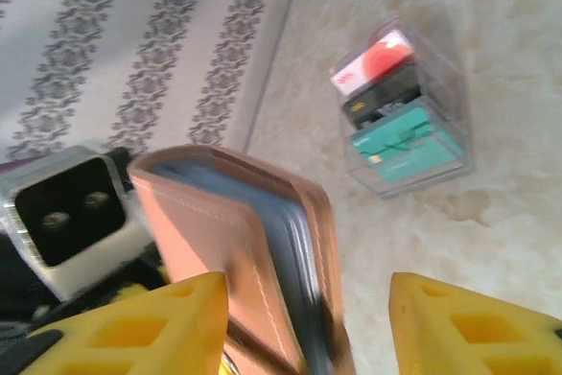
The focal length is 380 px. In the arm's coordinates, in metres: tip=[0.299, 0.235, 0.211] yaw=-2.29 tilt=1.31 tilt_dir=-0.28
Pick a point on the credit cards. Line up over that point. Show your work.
Credit cards: pixel (398, 120)
Going straight down, the gripper lands at: (309, 291)
Gap right in the image ≈ -0.079 m (measured in the arm's xy plane; from this camera angle, the point appears right of the landing spot)
Gap up in the image ≈ 0.172 m
Image right, in the arm's axes = (cos(yaw), sin(yaw)) = (cos(-2.29), sin(-2.29)) = (-0.659, -0.752)
Image up, in the arm's axes = (-sin(yaw), cos(yaw)) = (0.752, -0.659)
Move = gap right · image right + gap up · image up = -0.079 · (-0.659, -0.752) + 0.172 · (0.752, -0.659) = (0.181, -0.054) m
Goal = tip + move = (0.299, 0.235) + (0.181, -0.054) = (0.480, 0.181) m
Length of the move = √(0.181² + (-0.054)²) = 0.189 m
Lined up before moving (within 0.02 m)? 0.189 ≥ 0.02, so no
